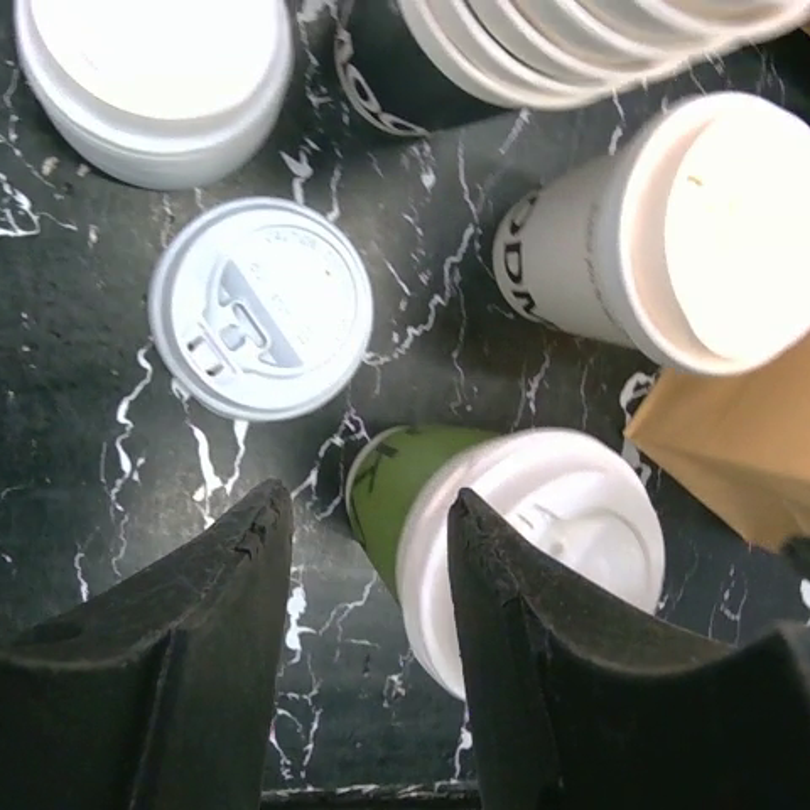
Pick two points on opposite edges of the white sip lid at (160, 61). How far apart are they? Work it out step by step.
Real size ≈ 6.7 cm
Edges: (56, 61), (272, 61)
Size in the image = 272 − 56 = 216 px
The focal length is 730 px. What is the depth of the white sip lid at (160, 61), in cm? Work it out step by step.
Depth = focal length × real size / size in the image = 730 × 6.7 / 216 = 22.6 cm
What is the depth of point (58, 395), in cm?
27.9
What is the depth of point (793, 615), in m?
0.423
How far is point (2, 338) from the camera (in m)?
0.270
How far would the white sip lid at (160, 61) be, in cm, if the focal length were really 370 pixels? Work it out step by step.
Depth = focal length × real size / size in the image = 370 × 6.7 / 216 = 11.5 cm
